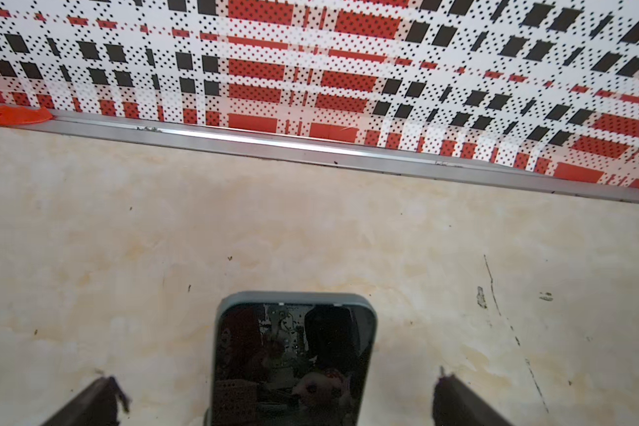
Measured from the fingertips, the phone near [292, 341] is 0.047 metres away.
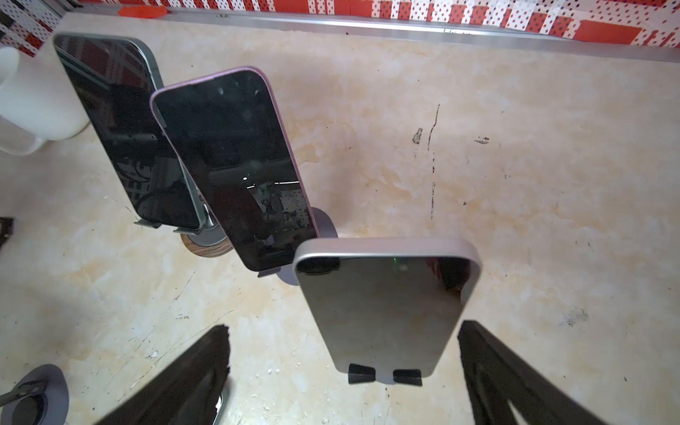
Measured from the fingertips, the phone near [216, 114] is 0.142 metres away.
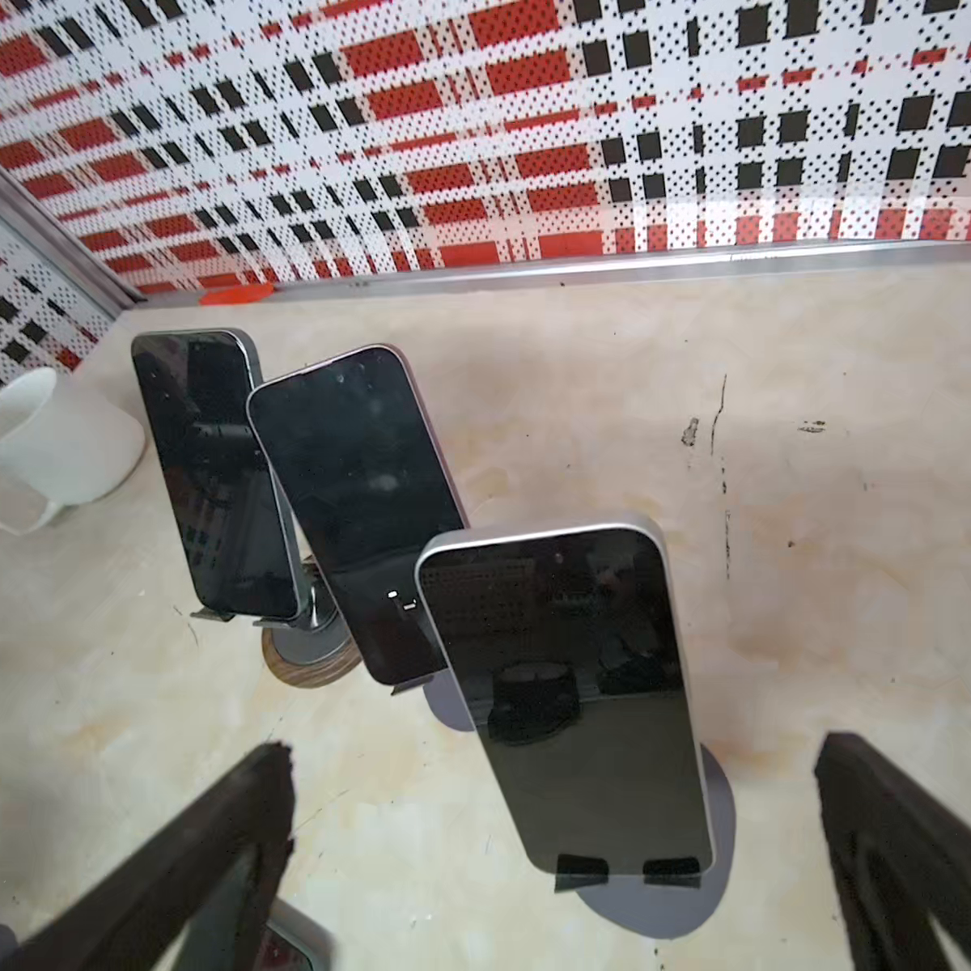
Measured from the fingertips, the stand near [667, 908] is 0.205 metres away.
